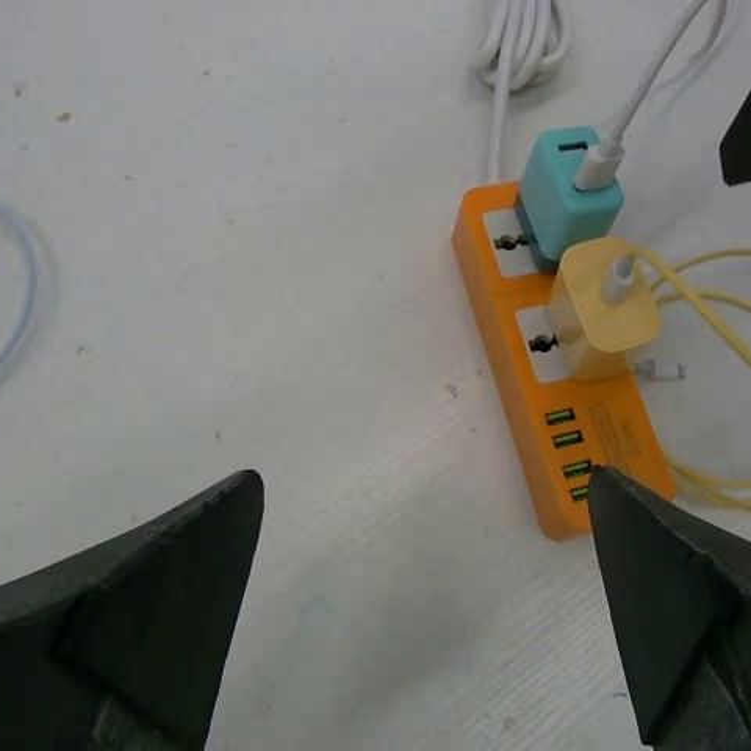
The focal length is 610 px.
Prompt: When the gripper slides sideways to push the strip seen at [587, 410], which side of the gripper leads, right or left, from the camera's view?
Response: right

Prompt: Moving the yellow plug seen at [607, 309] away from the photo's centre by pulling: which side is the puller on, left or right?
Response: right

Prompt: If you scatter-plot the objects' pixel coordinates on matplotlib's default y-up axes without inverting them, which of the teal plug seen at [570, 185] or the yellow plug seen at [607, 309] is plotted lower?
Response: the teal plug

